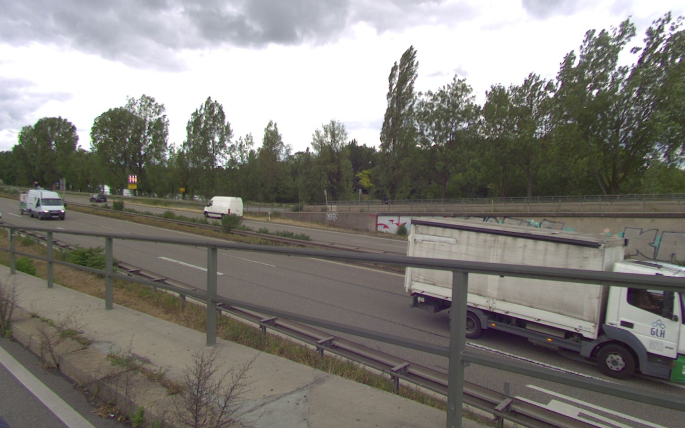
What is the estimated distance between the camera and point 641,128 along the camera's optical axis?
44.4m

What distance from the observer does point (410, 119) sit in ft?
160

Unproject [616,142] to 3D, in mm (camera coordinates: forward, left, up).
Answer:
(38318, -23794, 6019)

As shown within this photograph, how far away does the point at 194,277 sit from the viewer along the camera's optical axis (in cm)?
1937

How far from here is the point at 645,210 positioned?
27937 millimetres

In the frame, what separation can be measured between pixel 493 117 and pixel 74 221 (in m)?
43.5

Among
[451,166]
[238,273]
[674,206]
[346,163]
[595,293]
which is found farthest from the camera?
[346,163]

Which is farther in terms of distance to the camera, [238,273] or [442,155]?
[442,155]

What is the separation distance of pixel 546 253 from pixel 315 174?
56.7 meters

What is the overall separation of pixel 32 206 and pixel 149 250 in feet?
79.7

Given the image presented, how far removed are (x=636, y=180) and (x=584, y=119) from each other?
322 inches

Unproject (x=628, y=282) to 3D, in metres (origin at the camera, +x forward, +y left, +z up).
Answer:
(10.28, -6.61, -1.53)

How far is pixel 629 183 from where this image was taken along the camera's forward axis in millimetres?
42940

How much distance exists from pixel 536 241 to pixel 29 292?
10730mm

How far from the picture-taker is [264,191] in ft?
248

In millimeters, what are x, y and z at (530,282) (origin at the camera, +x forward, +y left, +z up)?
(11298, -4755, -1675)

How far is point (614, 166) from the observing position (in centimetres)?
4342

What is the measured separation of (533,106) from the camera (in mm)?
40232

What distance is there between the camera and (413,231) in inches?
536

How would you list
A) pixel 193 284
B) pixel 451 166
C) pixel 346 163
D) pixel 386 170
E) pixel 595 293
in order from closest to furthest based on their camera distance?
pixel 595 293 < pixel 193 284 < pixel 451 166 < pixel 386 170 < pixel 346 163

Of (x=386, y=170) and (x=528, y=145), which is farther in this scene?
(x=386, y=170)

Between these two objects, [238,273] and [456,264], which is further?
[238,273]

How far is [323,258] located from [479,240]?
14533 mm
